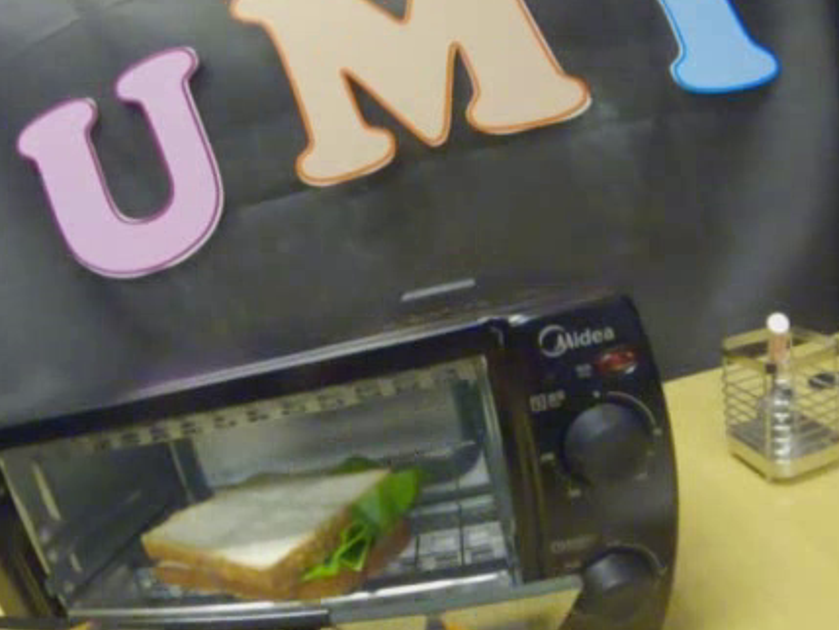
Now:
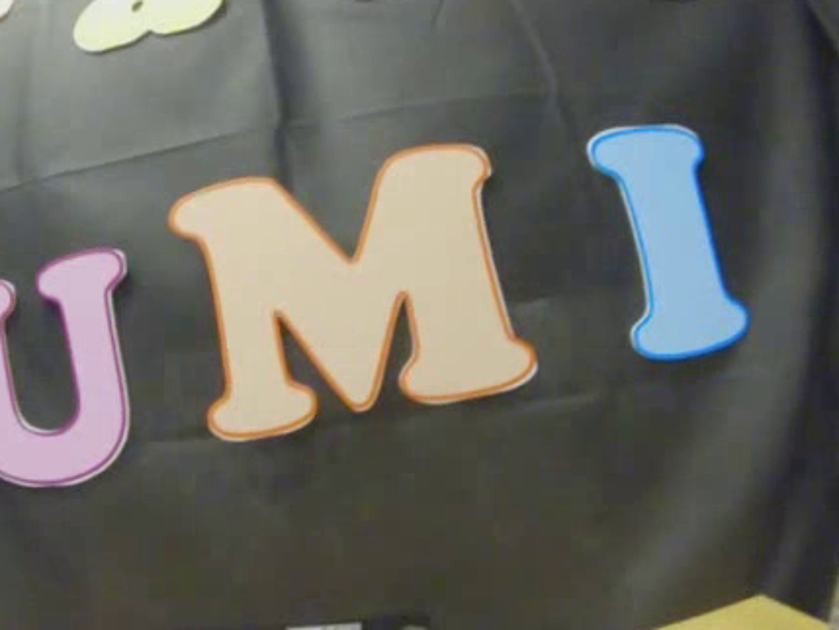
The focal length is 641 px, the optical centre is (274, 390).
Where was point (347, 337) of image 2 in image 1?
[411, 84]
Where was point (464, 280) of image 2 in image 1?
[508, 30]
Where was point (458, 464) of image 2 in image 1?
[536, 194]
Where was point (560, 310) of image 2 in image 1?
[601, 55]
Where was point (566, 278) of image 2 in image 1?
[600, 30]
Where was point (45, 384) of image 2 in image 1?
[138, 175]
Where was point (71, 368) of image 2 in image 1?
[160, 155]
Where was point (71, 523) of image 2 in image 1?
[179, 303]
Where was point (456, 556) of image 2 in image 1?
[550, 282]
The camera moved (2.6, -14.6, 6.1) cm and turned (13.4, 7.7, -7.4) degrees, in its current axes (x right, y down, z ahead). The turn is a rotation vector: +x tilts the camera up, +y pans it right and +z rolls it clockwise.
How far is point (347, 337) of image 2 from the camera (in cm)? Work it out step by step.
Same point in image 1: (411, 84)
Lens distortion: too large to triangulate
Depth by eye ~ 66.3 cm
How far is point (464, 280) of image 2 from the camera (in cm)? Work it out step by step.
Same point in image 1: (508, 30)
Lens distortion: too large to triangulate
Depth by eye ~ 64.3 cm
